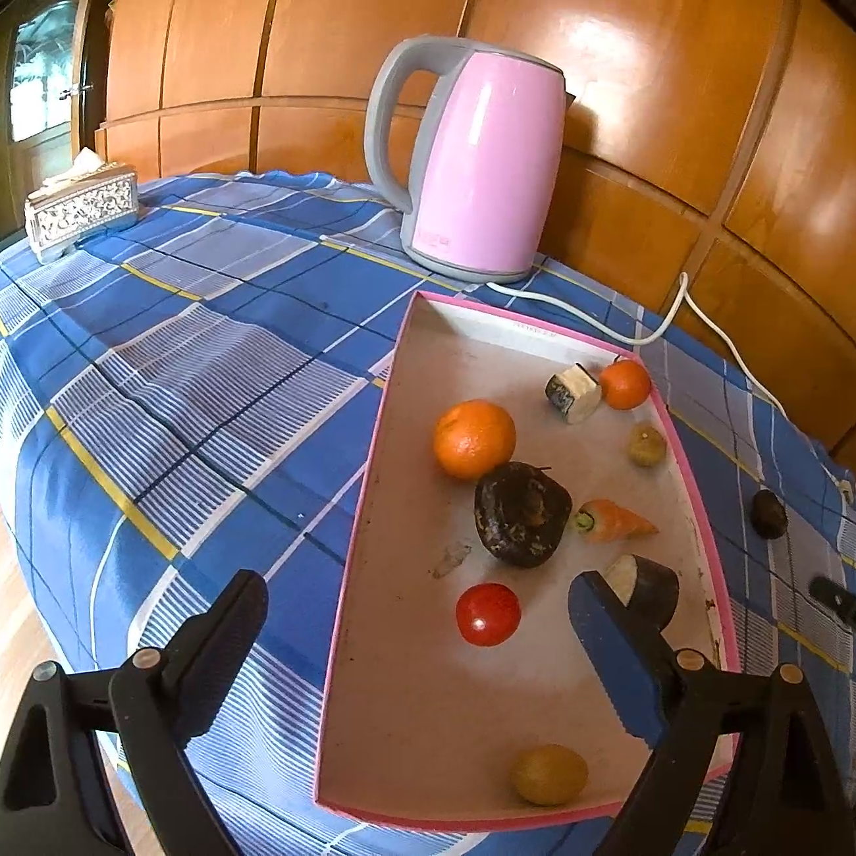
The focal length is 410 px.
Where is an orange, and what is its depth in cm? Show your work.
Position in the image: (473, 441)
Edges: (437, 458), (510, 416)
Size in the image = √((510 - 437)² + (458 - 416)²) = 84 px
Physical size ≈ 4.0 cm
Depth = focal length · physical size / size in the image = 410 · 4.0 / 84 = 19.5 cm
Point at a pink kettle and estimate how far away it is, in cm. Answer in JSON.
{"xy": [487, 147], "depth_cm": 26.6}
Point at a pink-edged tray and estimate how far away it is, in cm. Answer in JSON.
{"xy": [428, 718], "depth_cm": 13.1}
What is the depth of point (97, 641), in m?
0.137
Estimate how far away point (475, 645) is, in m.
0.145
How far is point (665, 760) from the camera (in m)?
0.040
